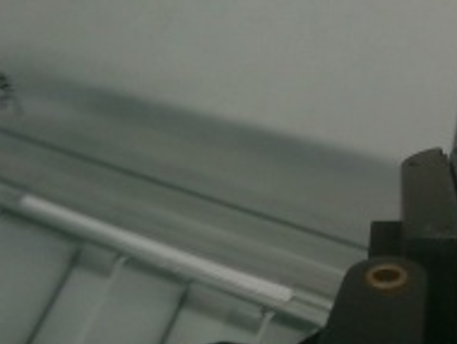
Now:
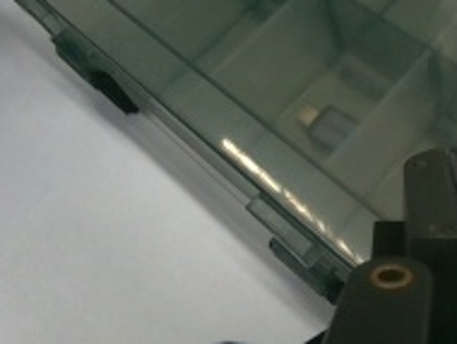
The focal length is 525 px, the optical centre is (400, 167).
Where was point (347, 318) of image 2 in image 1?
on the gripper
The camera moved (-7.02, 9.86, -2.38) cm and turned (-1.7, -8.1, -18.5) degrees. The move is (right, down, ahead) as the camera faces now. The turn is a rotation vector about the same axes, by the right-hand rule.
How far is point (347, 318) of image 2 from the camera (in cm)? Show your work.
Match in image 1: it moves with the camera, so can't triangulate
Estimated depth ≈ 6.4 cm
